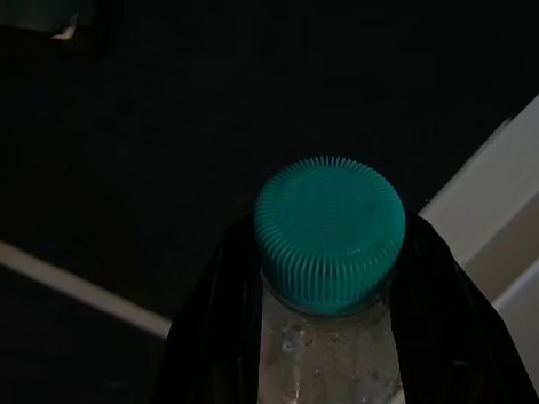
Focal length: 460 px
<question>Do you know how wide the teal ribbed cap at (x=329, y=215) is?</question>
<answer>1.1 in</answer>
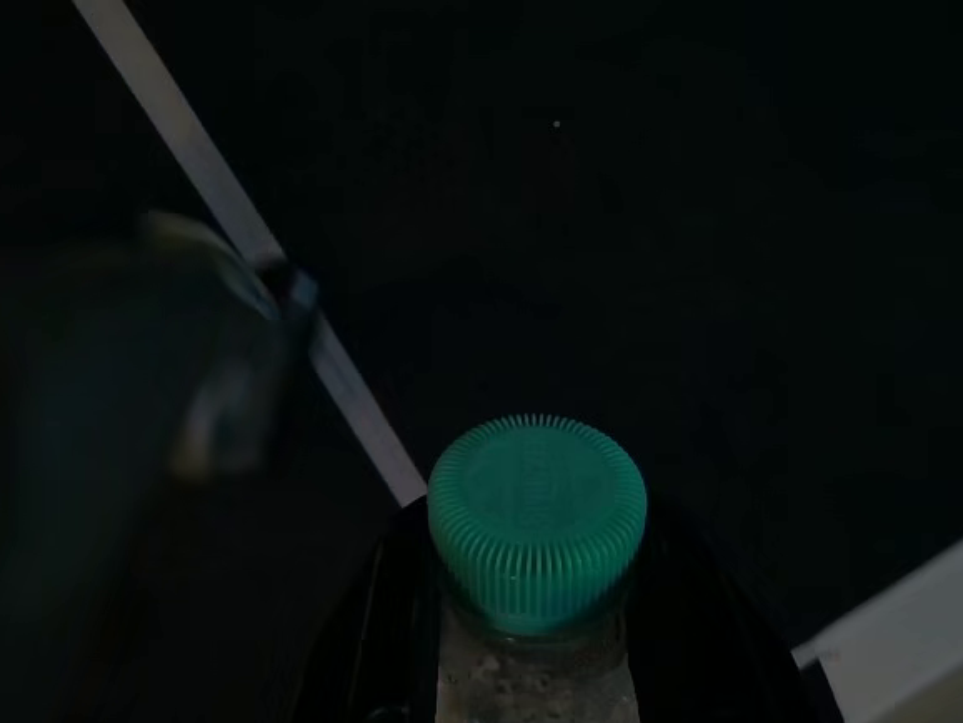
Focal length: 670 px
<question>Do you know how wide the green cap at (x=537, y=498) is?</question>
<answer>1.0 in</answer>
